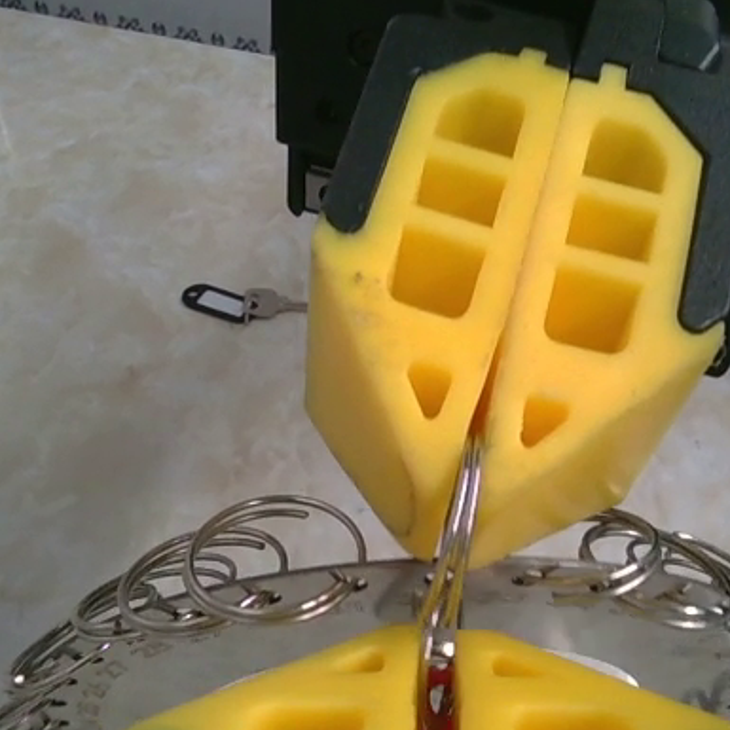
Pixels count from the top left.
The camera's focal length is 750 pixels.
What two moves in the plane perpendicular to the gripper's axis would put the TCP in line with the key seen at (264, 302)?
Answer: In the end effector's frame, pointing the fingers straight at the key seen at (264, 302) calls for a shift of 4.3 inches left and 3.2 inches down.
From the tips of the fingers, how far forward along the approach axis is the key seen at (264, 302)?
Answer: The gripper's remaining advance to be level with the key seen at (264, 302) is 14.6 inches.
